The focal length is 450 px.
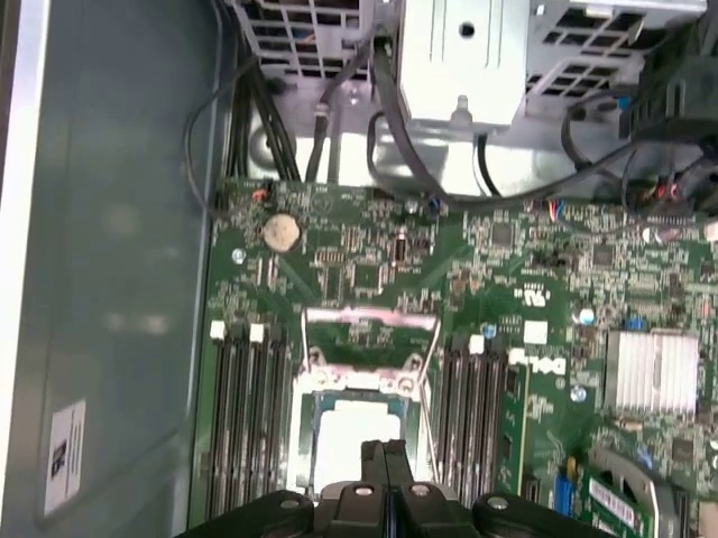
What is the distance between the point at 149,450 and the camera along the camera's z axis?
196 mm

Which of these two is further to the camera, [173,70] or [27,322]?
[173,70]

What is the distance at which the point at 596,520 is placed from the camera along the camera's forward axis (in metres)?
0.210

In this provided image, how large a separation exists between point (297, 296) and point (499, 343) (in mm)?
111

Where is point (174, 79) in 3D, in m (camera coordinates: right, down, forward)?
(-0.079, -0.085, 0.191)

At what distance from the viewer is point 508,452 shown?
0.750ft

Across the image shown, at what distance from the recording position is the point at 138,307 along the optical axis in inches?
6.89

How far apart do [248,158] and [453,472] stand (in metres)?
0.216

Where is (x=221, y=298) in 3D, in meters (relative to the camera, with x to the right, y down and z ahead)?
(-0.076, 0.013, 0.248)

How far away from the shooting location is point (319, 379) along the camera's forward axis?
0.793 feet

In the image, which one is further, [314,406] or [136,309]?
[314,406]

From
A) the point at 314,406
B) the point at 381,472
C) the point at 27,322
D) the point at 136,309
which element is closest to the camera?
the point at 27,322

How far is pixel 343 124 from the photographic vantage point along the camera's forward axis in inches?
10.44

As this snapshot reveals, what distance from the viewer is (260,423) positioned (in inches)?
9.63

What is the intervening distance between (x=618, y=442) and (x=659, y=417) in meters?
0.027

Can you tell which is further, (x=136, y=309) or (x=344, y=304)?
(x=344, y=304)

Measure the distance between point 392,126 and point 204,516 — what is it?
22.5cm

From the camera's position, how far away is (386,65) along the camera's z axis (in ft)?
0.602

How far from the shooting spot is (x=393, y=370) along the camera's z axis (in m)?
0.241

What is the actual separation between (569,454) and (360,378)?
12.6 centimetres

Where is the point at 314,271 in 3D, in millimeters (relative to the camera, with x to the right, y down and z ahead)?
(-24, -2, 249)

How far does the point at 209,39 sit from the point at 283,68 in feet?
0.136

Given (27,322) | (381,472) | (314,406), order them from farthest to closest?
(314,406)
(381,472)
(27,322)
